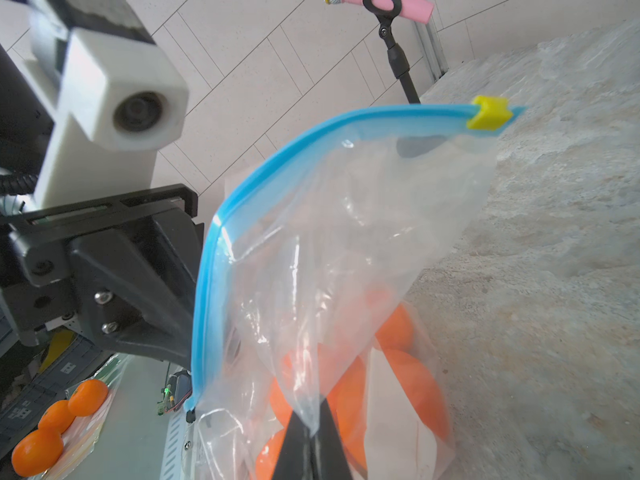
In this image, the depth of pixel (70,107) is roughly 92 mm.
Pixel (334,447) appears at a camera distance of 68 mm.
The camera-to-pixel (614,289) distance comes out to 207 mm.
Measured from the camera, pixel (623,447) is 154 mm away.
